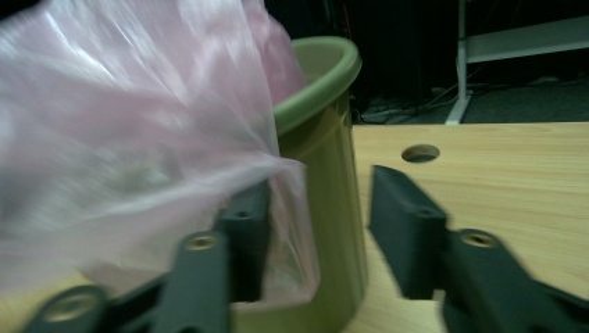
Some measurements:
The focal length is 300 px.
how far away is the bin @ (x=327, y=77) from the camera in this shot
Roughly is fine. 0.15 metres
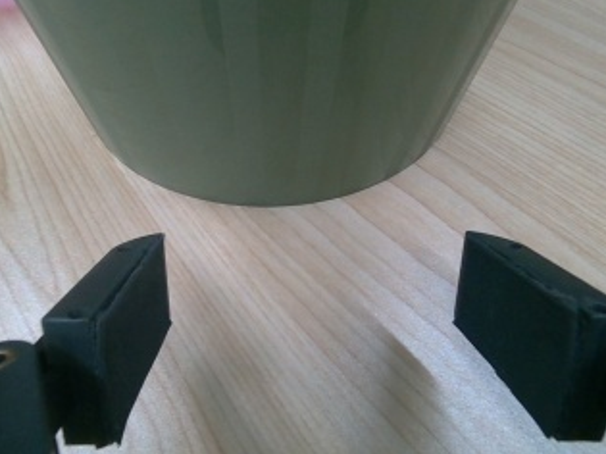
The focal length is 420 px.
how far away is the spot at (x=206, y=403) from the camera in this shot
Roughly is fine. 0.11 metres
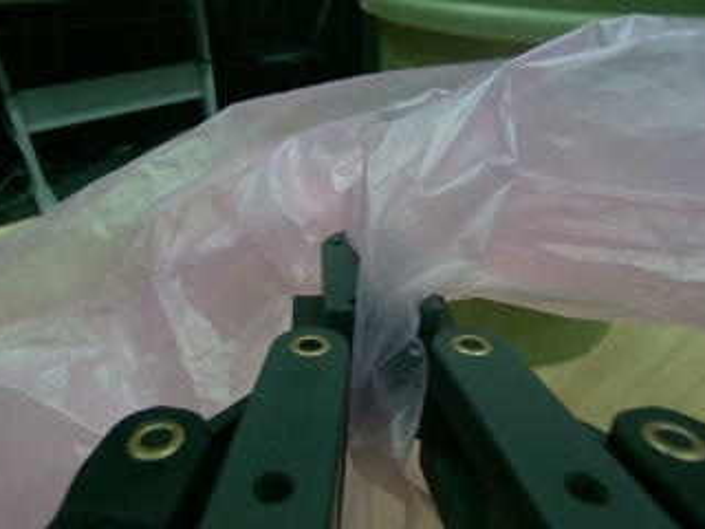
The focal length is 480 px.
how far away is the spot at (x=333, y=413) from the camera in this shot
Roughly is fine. 0.06 metres
